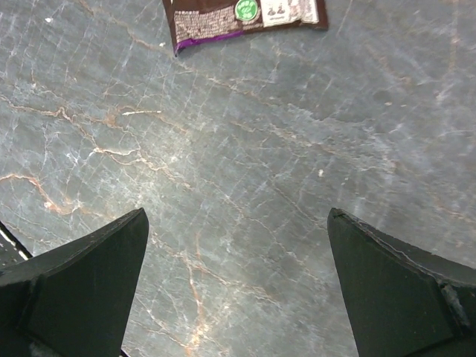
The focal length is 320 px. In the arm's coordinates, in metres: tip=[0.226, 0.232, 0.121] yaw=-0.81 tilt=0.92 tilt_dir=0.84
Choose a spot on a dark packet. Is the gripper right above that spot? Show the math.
Dark packet: at (203, 20)
Where the gripper would land: (251, 204)
Gap right in the image ~ -0.036 m
Gap up in the image ~ 0.142 m
Image right, in the arm's axes = (cos(yaw), sin(yaw)) = (cos(-0.81), sin(-0.81)) = (0.689, -0.724)
Image up, in the arm's axes = (-sin(yaw), cos(yaw)) = (0.724, 0.689)
Move = gap right * image right + gap up * image up = -0.036 * (0.689, -0.724) + 0.142 * (0.724, 0.689) = (0.078, 0.124) m
Goal = tip + move = (0.226, 0.232) + (0.078, 0.124) = (0.304, 0.356) m
Distance to move = sqrt(0.078**2 + 0.124**2) = 0.146 m
Lined up (within 0.02 m)? 0.146 >= 0.02, so no
